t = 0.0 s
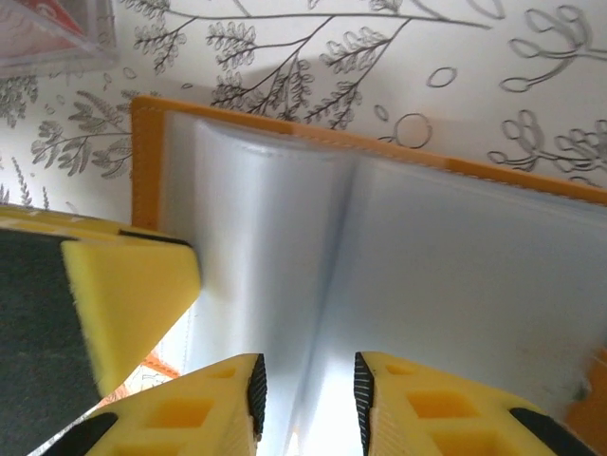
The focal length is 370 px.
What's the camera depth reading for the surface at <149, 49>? Looks like 12.9cm.
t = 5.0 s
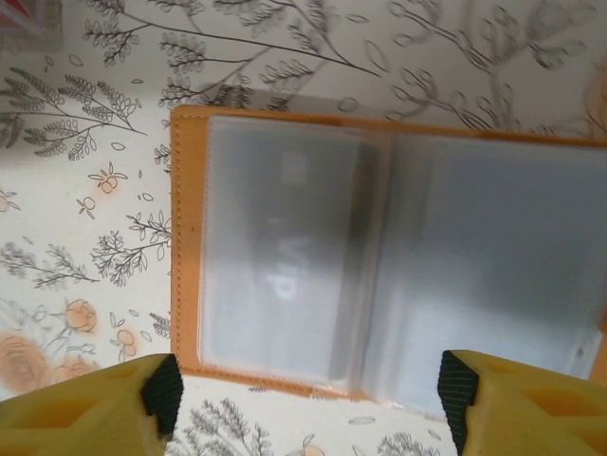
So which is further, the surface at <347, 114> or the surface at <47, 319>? The surface at <47, 319> is further.
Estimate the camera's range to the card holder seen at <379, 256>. That's 12.3cm.
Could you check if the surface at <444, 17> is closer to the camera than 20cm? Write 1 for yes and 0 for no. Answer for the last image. 1
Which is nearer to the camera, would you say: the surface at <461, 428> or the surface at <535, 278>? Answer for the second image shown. The surface at <461, 428> sits closer.
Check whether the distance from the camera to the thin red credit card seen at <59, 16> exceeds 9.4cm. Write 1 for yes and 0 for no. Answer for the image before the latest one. 1
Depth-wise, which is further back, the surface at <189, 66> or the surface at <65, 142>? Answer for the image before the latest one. Farther: the surface at <65, 142>
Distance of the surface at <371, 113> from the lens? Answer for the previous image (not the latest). Its depth is about 9.7cm.
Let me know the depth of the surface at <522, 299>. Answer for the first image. Somewhere near 7.7cm.
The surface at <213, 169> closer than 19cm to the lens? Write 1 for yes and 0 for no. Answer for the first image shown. 1
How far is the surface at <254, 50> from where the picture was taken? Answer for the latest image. Roughly 12.8cm from the viewpoint.
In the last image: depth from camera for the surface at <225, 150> Somewhere near 12.7cm.
